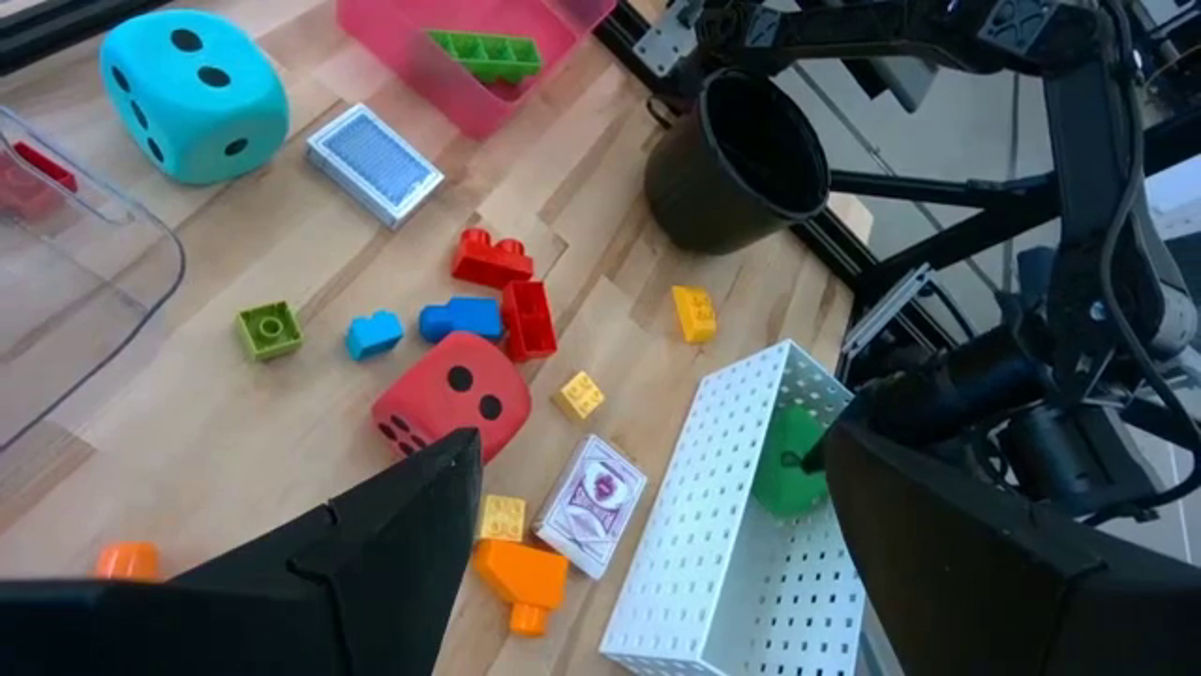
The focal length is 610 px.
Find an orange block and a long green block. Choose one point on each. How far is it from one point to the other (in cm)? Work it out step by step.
Orange block: at (522, 571), depth ≈ 43.2 cm
Long green block: at (501, 57), depth ≈ 58.9 cm
Offset across the image ≈ 44.3 cm
Depth offset = 58.9 - 43.2 = 15.7 cm
Total distance = sqrt(offset across the image^2 + depth offset^2) = sqrt(44.3^2 + 15.7^2) = 47.0 cm
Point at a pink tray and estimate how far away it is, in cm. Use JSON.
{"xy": [402, 47], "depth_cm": 52.7}
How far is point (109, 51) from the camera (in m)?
0.363
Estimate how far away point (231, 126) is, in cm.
39.2
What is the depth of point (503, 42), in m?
0.586
